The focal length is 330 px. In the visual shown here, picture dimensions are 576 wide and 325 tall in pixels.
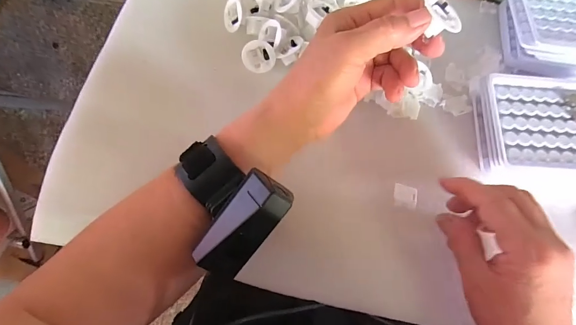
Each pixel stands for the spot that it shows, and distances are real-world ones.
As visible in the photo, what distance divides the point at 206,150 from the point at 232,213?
0.052 m

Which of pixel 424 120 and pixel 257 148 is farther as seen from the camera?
pixel 424 120

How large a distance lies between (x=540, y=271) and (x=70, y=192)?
1.135 feet

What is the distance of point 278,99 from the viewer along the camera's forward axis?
23.4 centimetres

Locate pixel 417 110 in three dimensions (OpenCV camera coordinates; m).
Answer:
(0.127, -0.051, 0.326)

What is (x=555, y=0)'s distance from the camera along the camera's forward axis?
1.119ft

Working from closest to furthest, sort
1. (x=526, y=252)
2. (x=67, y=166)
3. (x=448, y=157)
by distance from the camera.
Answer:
(x=526, y=252) → (x=67, y=166) → (x=448, y=157)

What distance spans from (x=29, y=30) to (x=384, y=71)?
152.1 centimetres

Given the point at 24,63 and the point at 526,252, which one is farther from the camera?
the point at 24,63

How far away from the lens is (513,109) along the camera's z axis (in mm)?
300

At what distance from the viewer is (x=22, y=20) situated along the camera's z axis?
1272 mm

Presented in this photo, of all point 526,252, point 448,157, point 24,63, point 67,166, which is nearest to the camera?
point 526,252

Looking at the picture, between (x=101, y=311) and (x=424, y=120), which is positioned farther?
(x=424, y=120)

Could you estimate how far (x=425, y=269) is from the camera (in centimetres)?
27.1

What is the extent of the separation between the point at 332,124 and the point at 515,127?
6.70 inches

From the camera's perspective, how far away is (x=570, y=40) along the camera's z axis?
31.4 cm

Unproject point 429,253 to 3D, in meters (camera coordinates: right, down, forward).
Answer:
(0.116, 0.075, 0.273)

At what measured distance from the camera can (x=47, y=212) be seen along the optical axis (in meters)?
0.271

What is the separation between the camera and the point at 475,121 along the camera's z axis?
1.052 ft

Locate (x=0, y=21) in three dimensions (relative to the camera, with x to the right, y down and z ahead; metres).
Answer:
(-1.093, -0.534, 1.258)

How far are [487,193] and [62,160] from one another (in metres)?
0.327

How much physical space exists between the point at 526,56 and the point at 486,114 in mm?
98

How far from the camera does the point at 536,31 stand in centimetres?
31.9
